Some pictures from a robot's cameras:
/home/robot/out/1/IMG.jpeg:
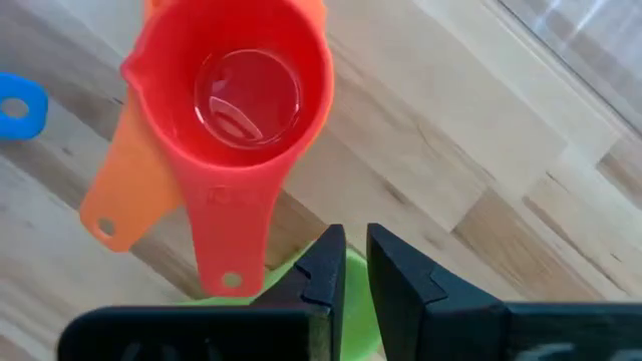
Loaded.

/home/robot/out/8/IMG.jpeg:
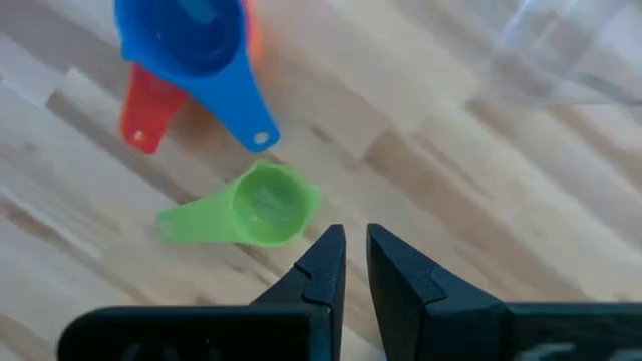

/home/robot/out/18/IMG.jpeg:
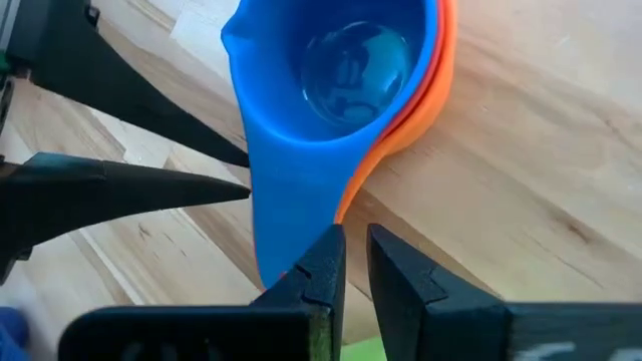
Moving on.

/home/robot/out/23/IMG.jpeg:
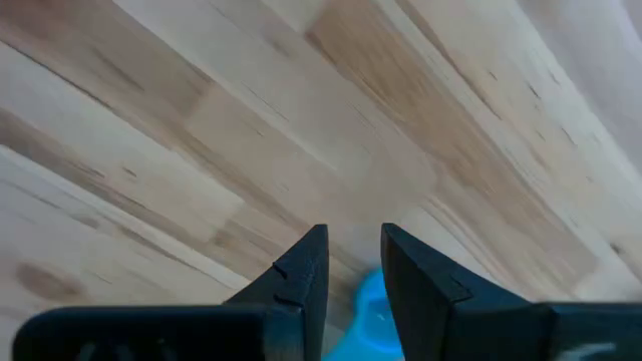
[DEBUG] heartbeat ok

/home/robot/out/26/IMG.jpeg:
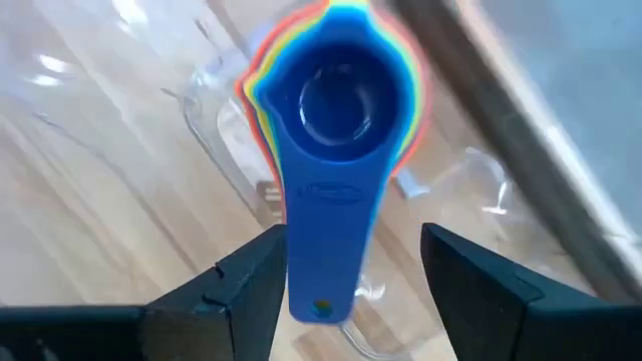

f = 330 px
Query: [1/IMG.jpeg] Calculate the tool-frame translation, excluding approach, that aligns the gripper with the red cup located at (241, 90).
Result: left 58 mm, up 40 mm
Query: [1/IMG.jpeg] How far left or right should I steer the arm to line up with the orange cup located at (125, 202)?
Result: left 101 mm
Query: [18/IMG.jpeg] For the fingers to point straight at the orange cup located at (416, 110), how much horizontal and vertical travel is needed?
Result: right 18 mm, up 41 mm
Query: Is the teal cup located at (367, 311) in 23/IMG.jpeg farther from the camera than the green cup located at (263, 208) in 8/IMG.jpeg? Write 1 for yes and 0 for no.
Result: 0
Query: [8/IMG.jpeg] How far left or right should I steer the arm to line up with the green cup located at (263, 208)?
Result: left 67 mm
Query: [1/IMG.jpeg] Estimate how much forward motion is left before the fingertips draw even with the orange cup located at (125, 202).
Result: 36 mm
